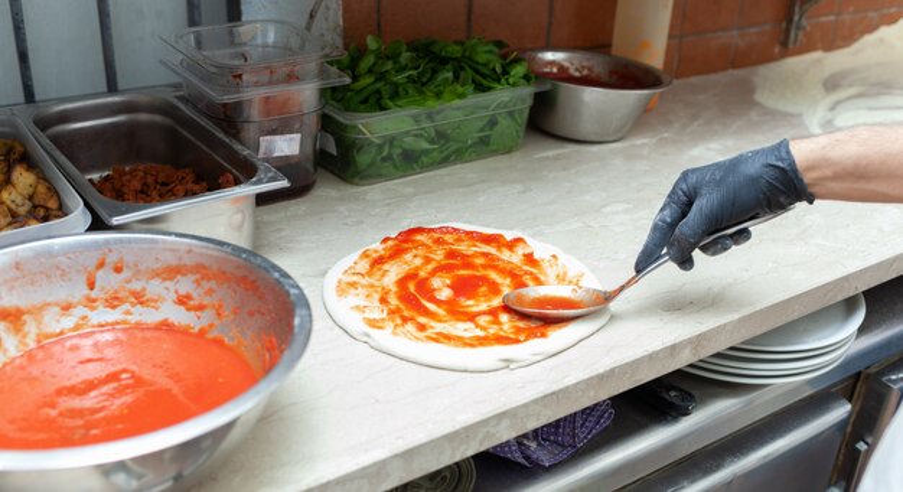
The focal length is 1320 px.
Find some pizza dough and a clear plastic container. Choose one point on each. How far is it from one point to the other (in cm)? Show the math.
Pizza dough: pixel (453, 296), depth ≈ 130.9 cm
Clear plastic container: pixel (421, 134), depth ≈ 155.6 cm
Difference across the image ≈ 18.4 cm
Depth difference = 155.6 - 130.9 = 24.7 cm
Distance = sqrt(difference across the image^2 + depth difference^2) = sqrt(18.4^2 + 24.7^2) = 30.8 cm
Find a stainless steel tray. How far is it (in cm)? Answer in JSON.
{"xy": [137, 143], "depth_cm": 147.2}
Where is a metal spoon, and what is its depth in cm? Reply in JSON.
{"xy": [589, 295], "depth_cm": 129.7}
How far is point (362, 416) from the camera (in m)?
1.150
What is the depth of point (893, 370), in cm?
158.6
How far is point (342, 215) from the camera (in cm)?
146.7
